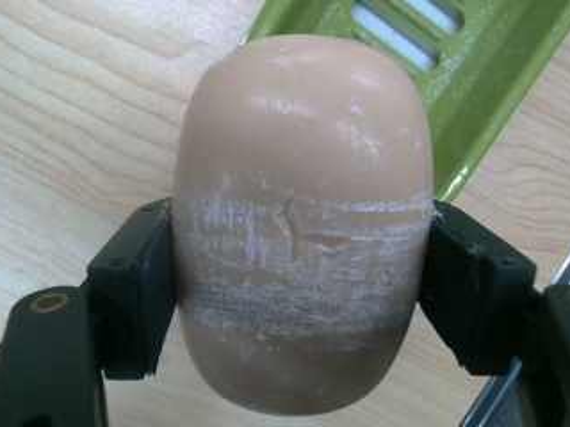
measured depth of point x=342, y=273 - 7.3 cm
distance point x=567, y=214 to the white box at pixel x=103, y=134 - no white box in this image
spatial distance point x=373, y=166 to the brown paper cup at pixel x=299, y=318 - no brown paper cup in this image
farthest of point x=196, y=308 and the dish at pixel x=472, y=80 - the dish at pixel x=472, y=80
